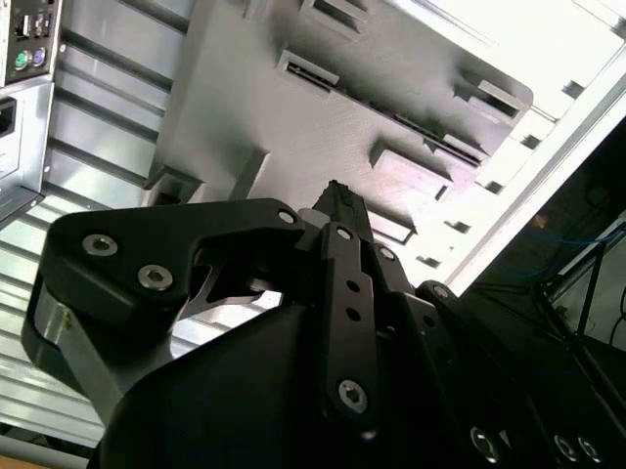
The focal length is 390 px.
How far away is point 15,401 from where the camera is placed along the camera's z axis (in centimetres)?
45.6

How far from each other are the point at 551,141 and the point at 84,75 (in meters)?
0.323

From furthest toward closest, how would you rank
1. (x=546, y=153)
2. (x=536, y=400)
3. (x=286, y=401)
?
(x=546, y=153) → (x=536, y=400) → (x=286, y=401)

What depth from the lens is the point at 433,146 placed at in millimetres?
250

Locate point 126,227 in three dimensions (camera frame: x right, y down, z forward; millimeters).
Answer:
(-40, -1, 84)

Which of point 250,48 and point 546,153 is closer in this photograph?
point 250,48

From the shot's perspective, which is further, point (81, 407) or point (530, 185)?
point (81, 407)

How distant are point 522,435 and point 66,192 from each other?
13.37 inches

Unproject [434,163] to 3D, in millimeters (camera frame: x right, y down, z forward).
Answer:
(87, -48, 273)

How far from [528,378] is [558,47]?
0.227 metres

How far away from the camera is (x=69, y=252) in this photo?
7.1 cm

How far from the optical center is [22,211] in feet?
0.931

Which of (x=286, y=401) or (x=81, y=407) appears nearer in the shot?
(x=286, y=401)

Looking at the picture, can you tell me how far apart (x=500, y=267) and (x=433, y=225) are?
1074mm

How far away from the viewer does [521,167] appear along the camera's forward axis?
0.279m

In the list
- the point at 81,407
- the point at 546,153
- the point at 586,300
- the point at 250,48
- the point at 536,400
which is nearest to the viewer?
the point at 536,400

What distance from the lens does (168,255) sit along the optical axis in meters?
0.082

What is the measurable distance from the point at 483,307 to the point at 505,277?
0.448 ft

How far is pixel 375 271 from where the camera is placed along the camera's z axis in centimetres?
12.0

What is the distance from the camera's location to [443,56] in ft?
0.779

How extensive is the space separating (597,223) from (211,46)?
4.117 ft

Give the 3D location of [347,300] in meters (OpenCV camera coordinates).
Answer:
(0.008, 0.016, 0.090)

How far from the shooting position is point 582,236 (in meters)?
1.148
